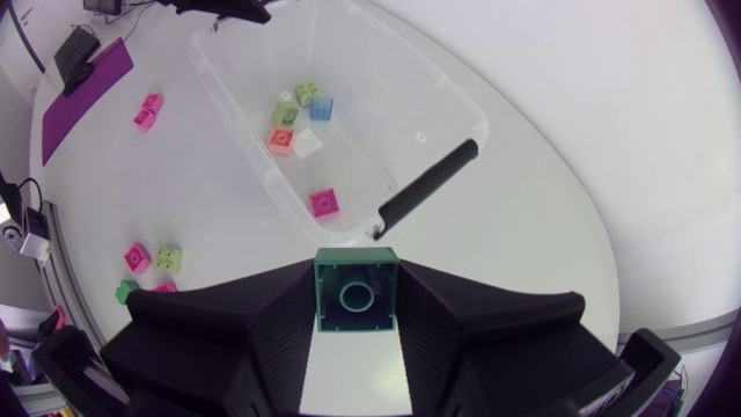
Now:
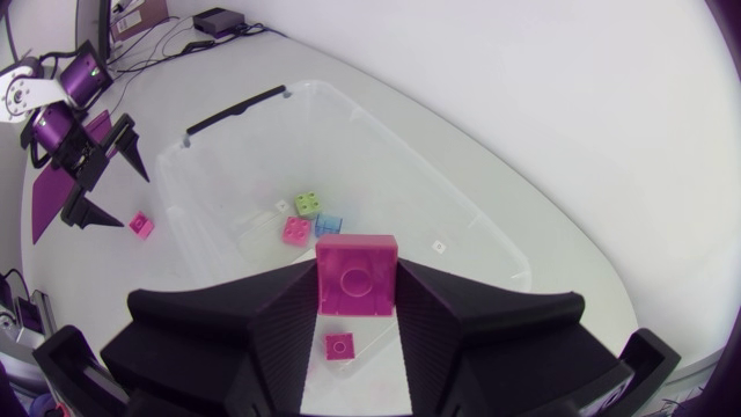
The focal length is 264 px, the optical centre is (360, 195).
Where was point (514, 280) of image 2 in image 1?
[473, 130]
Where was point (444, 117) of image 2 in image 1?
[436, 40]
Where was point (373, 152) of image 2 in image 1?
[363, 36]
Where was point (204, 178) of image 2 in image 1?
[224, 59]
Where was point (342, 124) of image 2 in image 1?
[340, 18]
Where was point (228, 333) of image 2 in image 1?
on the gripper
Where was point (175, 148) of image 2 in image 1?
[206, 30]
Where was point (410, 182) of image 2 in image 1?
[390, 56]
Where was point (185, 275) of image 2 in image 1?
[195, 153]
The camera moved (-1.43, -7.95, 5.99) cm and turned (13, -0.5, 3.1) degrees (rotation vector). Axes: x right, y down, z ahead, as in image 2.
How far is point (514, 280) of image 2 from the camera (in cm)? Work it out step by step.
Same point in image 1: (473, 130)
Lens distortion: too large to triangulate
Estimated depth ≈ 17.0 cm
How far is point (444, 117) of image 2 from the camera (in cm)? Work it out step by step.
Same point in image 1: (436, 40)
Lens distortion: too large to triangulate
Estimated depth ≈ 54.1 cm
